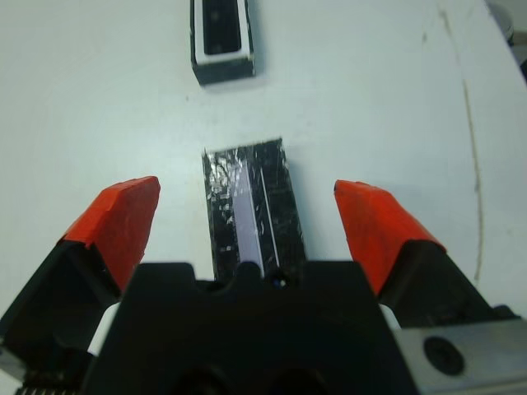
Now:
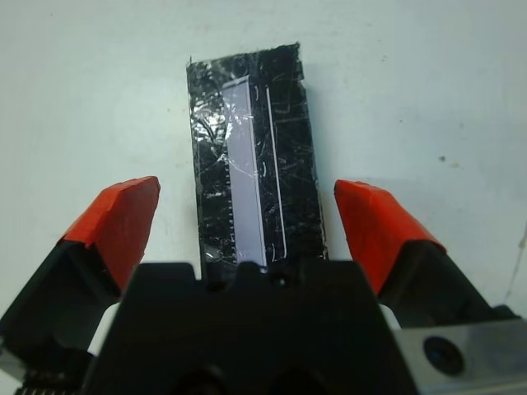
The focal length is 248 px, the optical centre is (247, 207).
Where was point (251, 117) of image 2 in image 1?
[251, 188]
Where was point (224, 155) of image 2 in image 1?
[232, 218]
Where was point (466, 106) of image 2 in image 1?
[417, 168]
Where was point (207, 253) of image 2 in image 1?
hidden
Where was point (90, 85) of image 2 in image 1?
[125, 166]
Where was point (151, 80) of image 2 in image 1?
[173, 160]
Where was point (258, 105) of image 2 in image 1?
[255, 179]
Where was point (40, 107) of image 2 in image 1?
[84, 184]
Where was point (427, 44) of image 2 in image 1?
[381, 123]
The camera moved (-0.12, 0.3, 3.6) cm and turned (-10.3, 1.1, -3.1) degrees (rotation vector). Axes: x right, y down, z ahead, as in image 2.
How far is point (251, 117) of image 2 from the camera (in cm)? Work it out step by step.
Same point in image 1: (251, 188)
Lens distortion: small
With the camera's turn undone = (251, 188) rotated by (10.3, -1.1, 3.1) degrees = (249, 142)
Parallax in y = 142 − 117 = 25 px
Pixels from centre = 142 − 207 = -65 px
Depth = (focal length × move down − pixels from centre × move ahead) ÷ parallax = (248 × 0.3 − (-65) × 3.6) ÷ 25 = (74.4 − (-234)) ÷ 25 = 308.4 ÷ 25 = 12.3 cm
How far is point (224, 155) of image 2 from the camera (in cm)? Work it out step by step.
Same point in image 1: (232, 218)
Lens distortion: small
With the camera's turn undone = (232, 218) rotated by (10.3, -1.1, 3.1) degrees = (228, 172)
Parallax in y = 172 − 155 = 17 px
Pixels from centre = 172 − 207 = -35 px
Depth = (focal length × move down − pixels from centre × move ahead) ÷ parallax = (248 × 0.3 − (-35) × 3.6) ÷ 17 = (74.4 − (-126)) ÷ 17 = 200.4 ÷ 17 = 11.8 cm
